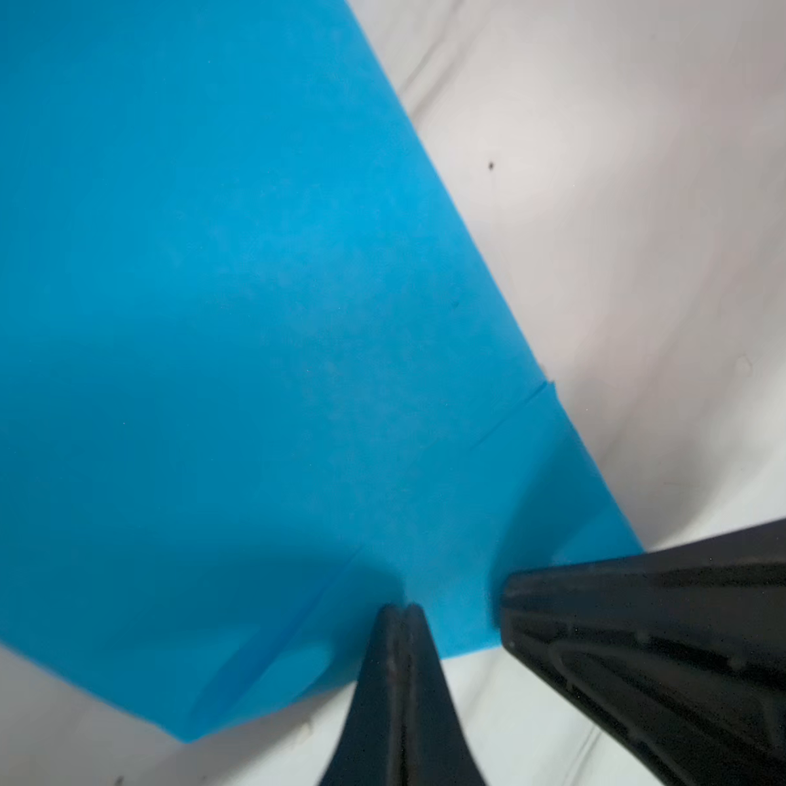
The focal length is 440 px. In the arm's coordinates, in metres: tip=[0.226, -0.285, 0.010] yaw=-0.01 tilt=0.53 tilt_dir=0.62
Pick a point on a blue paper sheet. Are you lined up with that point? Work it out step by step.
Blue paper sheet: pixel (168, 407)
Going straight down, the gripper lands at: (389, 626)
Offset right in the picture ≈ -0.040 m
Offset up in the picture ≈ 0.051 m
Picture right, in the arm's axes = (cos(yaw), sin(yaw)) = (cos(-0.01), sin(-0.01)) = (1.000, -0.010)
Picture up, in the arm's axes = (-sin(yaw), cos(yaw)) = (0.010, 1.000)
Move = offset right × picture right + offset up × picture up = -0.040 × (1.000, -0.010) + 0.051 × (0.010, 1.000) = (-0.039, 0.051) m
New position = tip + move = (0.226, -0.285) + (-0.039, 0.051) = (0.187, -0.234) m
Distance to move = √((-0.039)² + 0.051²) = 0.064 m
Lined up (within 0.02 m)? 0.064 ≥ 0.02, so no
